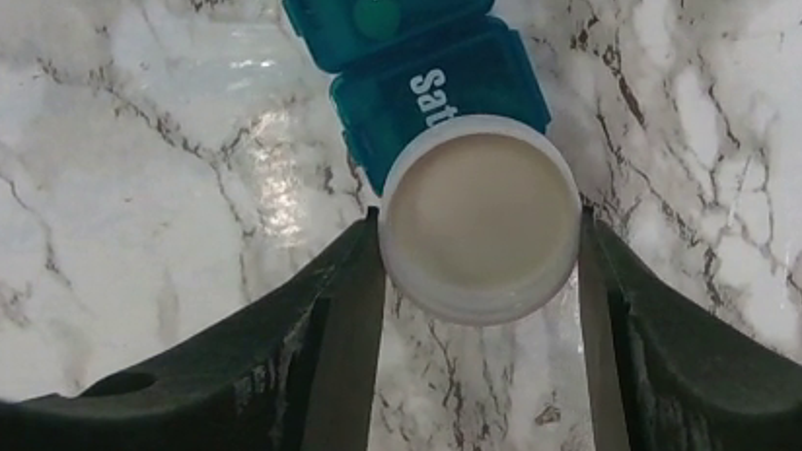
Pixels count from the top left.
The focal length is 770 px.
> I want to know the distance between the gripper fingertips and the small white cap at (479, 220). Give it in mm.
6 millimetres.
